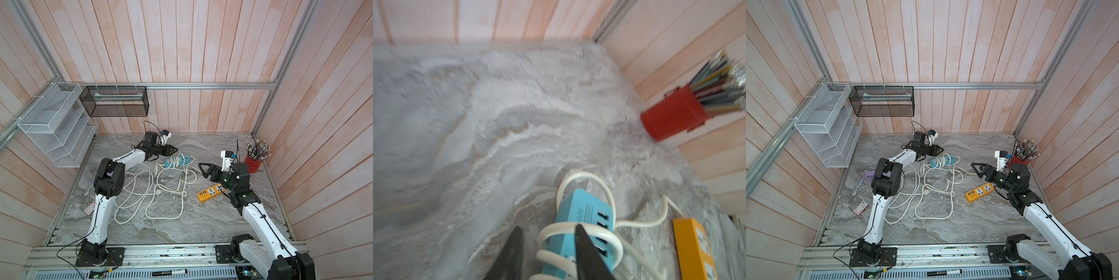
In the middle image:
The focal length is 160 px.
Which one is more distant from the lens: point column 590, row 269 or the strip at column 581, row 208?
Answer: strip at column 581, row 208
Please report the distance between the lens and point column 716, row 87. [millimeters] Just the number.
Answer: 325
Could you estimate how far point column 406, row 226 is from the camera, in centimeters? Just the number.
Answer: 10.6
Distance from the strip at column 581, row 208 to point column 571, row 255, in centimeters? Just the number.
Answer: 3.9
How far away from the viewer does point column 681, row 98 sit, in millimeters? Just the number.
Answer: 373
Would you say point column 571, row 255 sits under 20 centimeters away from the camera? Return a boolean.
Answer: True
